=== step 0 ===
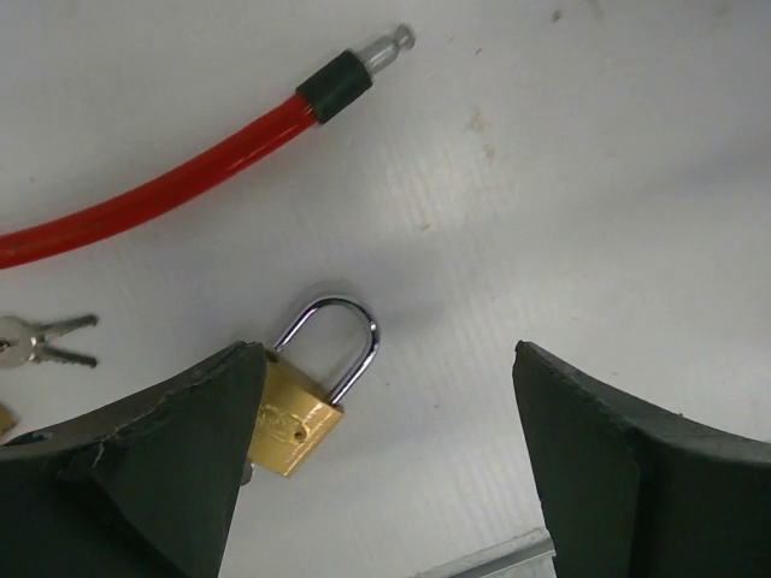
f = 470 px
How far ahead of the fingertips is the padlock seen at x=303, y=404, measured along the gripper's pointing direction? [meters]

about 0.009 meters

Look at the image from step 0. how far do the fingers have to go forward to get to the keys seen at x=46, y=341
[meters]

about 0.026 meters

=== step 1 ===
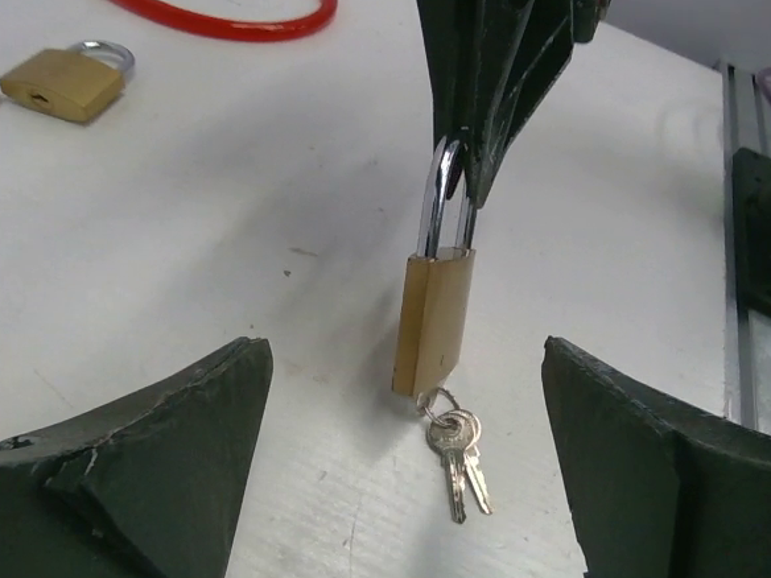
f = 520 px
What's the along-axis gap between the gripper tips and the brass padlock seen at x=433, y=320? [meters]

about 0.030 meters

